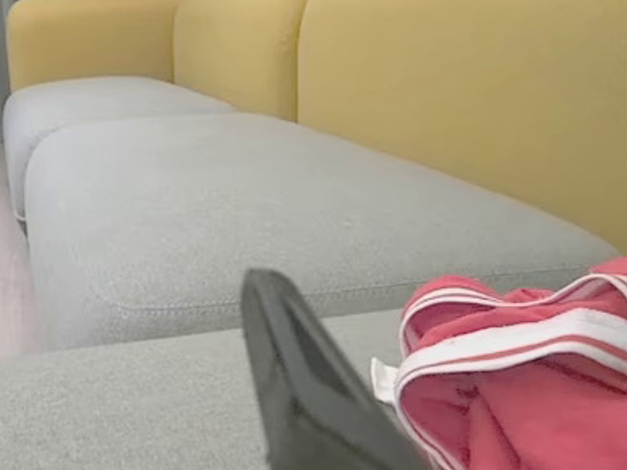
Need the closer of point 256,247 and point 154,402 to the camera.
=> Point 154,402.
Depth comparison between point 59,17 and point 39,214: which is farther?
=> Point 59,17.
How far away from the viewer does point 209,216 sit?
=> 86.4 centimeters.
